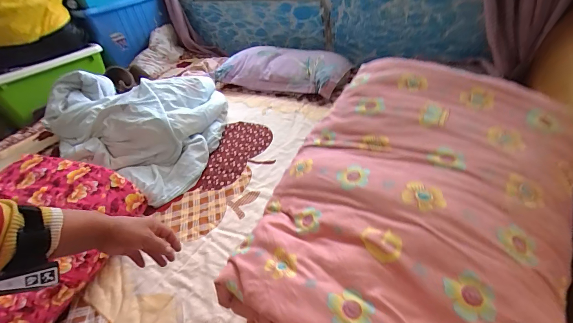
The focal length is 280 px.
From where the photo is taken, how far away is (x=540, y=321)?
32.4 cm

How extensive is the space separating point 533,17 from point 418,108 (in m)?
0.956

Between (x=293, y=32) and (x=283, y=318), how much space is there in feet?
5.755

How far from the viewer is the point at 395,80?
2.045 ft

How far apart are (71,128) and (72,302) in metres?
0.767

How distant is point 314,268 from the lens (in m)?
0.405

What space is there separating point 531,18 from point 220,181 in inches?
51.68

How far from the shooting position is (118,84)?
1429mm

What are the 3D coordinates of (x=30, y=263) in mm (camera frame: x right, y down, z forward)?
(-380, 150, 425)

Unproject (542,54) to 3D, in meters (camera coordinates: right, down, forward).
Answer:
(0.987, -0.413, 1.082)

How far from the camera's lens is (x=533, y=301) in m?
0.333

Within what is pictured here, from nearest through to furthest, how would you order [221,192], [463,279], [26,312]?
[463,279] → [26,312] → [221,192]

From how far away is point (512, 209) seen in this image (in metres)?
0.407

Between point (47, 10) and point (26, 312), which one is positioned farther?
point (47, 10)

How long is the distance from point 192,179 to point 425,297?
83.6cm

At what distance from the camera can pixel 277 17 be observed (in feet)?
5.659

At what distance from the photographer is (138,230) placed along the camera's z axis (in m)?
0.490

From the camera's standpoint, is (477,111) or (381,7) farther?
(381,7)

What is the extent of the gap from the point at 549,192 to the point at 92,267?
974mm

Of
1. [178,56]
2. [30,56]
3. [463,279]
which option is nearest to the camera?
[463,279]

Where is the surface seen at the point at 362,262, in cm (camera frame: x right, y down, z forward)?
(10.3, 13.6, 38.5)

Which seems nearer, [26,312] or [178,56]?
[26,312]

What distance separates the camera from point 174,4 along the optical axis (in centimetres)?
185.6
